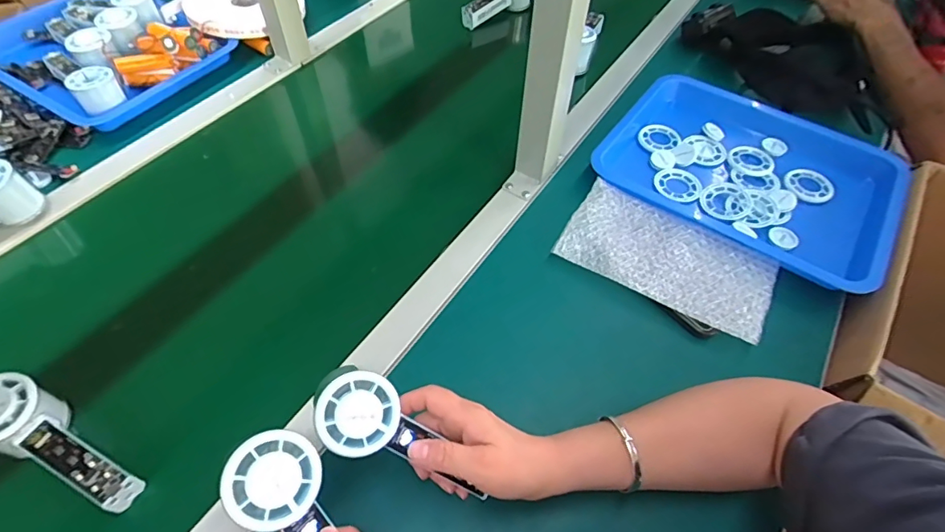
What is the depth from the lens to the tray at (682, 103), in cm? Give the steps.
Edge pixels: (613, 127), (894, 246)
Physical span across the line of sight ≈ 39.1 cm
Span in pixels = √((894 − 613)² + (246 − 127)²) = 305 px
Focal length ≈ 500 px
Distance = focal length × physical span / span in pixels = 500 × 39.1 / 305 = 64.1 cm
